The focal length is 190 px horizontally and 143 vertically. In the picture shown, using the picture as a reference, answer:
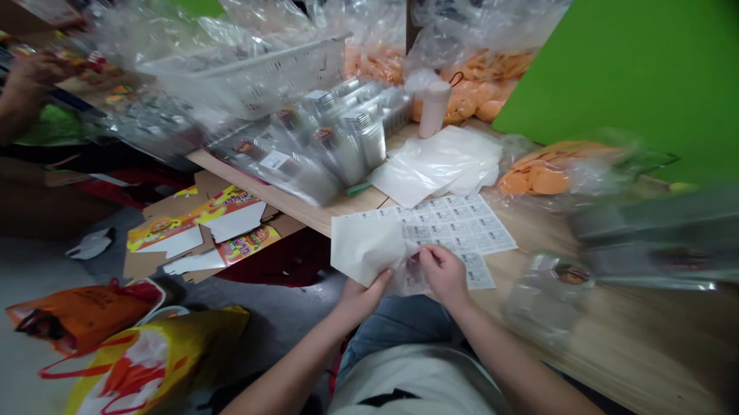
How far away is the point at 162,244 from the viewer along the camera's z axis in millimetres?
573

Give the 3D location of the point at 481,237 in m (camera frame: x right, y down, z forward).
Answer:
(0.226, 0.081, 0.373)

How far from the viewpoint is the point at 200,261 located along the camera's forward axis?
543mm

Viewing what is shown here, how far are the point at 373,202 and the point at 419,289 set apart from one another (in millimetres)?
248

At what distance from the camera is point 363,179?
0.473 m

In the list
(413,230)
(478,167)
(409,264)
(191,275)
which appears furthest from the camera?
(191,275)

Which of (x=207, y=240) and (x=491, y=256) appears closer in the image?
(x=491, y=256)

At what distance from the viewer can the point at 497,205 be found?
1.326 ft

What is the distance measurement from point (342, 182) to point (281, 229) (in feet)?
0.909

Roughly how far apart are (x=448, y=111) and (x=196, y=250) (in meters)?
0.859

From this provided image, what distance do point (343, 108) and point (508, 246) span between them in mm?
568

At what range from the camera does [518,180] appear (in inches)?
15.01

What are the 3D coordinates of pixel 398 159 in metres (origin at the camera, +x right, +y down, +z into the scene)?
(0.075, -0.163, 0.489)

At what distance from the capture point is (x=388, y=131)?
532 mm

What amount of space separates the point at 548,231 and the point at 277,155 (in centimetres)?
54.0

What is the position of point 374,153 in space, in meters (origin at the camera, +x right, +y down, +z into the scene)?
(0.013, -0.175, 0.469)

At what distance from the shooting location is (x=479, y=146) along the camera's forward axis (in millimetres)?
463

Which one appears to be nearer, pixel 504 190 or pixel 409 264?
pixel 409 264

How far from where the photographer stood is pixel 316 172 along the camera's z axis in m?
0.352

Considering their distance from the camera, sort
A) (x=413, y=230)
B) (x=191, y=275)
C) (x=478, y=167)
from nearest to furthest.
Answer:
(x=413, y=230), (x=478, y=167), (x=191, y=275)

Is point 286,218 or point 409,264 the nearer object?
point 409,264

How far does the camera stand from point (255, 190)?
491 millimetres

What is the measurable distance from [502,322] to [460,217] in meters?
0.243
